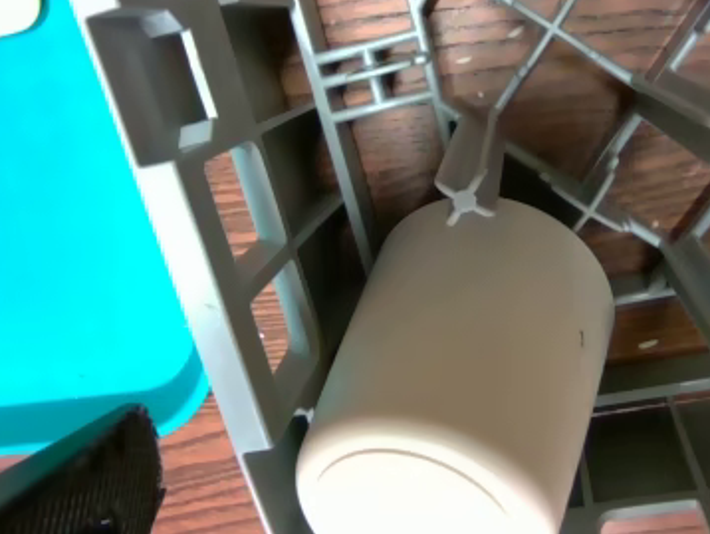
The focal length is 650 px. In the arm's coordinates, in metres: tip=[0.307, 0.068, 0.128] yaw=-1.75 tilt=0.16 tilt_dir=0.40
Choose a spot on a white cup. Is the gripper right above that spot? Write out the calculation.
White cup: pixel (463, 388)
Where the gripper would land: (460, 276)
Error right in the picture: about 0.002 m
Error up in the picture: about -0.014 m
Picture right, in the arm's axes = (cos(yaw), sin(yaw)) = (cos(-1.75), sin(-1.75)) = (-0.178, -0.984)
Picture up, in the arm's axes = (-sin(yaw), cos(yaw)) = (0.984, -0.178)
Move = error right * picture right + error up * picture up = 0.002 * (-0.178, -0.984) + (-0.014) * (0.984, -0.178) = (-0.014, 0.001) m
New position = tip + move = (0.307, 0.068) + (-0.014, 0.001) = (0.293, 0.069) m
Length of the move = sqrt((-0.014)^2 + 0.001^2) = 0.014 m
Lined up (within 0.02 m)? 0.014 < 0.02, so yes
